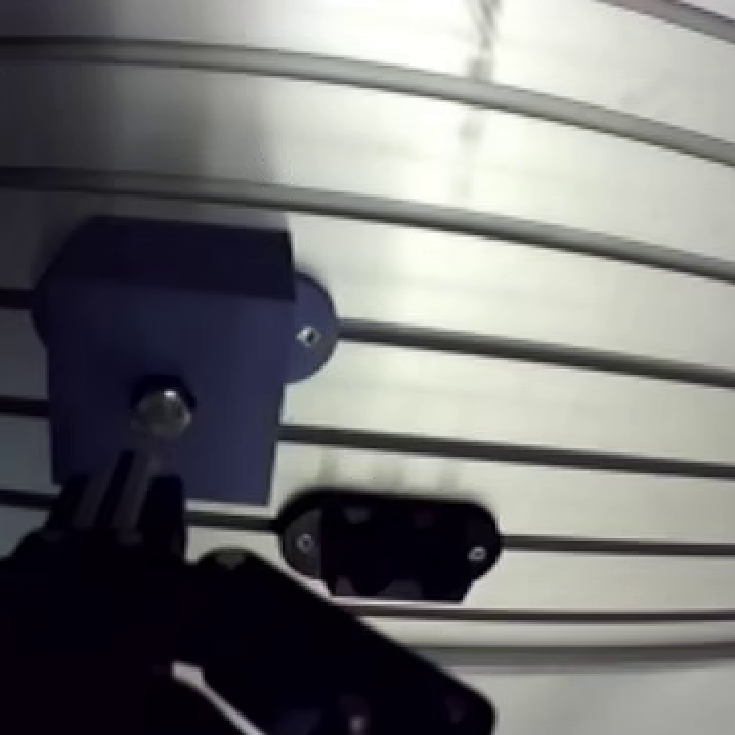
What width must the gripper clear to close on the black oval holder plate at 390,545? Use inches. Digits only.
1.8

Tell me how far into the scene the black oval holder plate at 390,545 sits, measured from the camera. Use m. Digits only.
0.337

